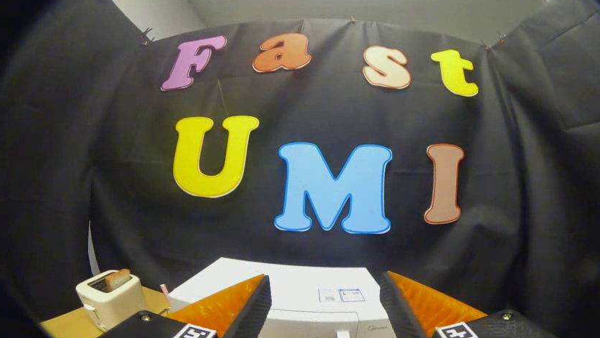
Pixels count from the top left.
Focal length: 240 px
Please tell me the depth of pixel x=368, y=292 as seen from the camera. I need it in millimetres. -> Approximately 404 millimetres.
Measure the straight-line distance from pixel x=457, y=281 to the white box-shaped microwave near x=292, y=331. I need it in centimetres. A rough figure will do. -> Approximately 64 centimetres.
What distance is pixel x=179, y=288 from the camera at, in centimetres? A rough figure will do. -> Approximately 38 centimetres.
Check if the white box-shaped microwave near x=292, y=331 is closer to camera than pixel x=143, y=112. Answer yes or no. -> Yes.
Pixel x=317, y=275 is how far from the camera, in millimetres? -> Approximately 516 millimetres.
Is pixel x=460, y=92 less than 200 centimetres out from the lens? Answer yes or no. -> Yes.
